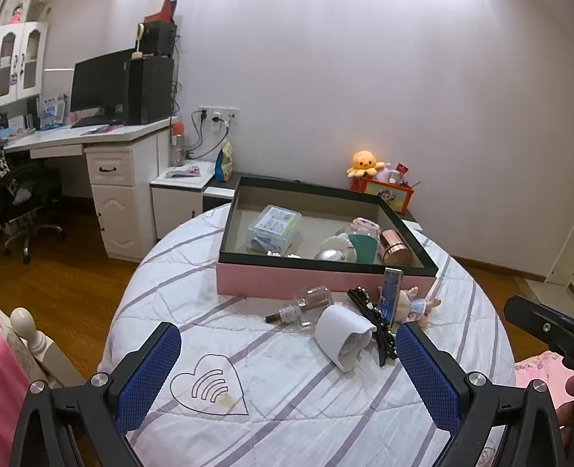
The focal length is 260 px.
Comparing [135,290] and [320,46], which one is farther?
[320,46]

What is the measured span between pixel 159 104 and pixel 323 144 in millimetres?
956

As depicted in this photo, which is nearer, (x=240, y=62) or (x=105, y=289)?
(x=105, y=289)

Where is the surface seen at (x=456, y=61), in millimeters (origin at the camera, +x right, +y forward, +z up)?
(1038, 1080, 1079)

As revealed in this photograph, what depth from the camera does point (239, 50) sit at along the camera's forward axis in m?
1.168

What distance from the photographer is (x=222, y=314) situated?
0.258 metres

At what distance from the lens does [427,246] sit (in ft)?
1.505

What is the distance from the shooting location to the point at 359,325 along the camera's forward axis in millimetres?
216

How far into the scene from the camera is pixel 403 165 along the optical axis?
1.471m

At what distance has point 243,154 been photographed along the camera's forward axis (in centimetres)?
149.0

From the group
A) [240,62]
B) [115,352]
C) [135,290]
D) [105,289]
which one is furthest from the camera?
[240,62]

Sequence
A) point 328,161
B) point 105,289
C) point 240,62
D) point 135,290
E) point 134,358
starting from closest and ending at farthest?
point 134,358 → point 135,290 → point 105,289 → point 240,62 → point 328,161

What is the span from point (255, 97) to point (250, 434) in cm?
149.1

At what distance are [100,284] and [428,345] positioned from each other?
4.775ft

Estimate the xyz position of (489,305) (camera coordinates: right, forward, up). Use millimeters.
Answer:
(344, 329, -116)

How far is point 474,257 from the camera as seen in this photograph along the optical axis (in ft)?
5.840

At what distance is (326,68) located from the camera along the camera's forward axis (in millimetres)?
1217

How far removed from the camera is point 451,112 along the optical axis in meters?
1.260

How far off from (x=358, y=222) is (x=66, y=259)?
164.2 centimetres

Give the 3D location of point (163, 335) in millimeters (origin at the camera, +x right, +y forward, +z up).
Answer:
(-49, 90, -40)

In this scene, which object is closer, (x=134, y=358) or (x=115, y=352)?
(x=134, y=358)

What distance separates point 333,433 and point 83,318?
1244mm

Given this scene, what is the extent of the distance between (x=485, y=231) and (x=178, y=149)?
89.79 inches
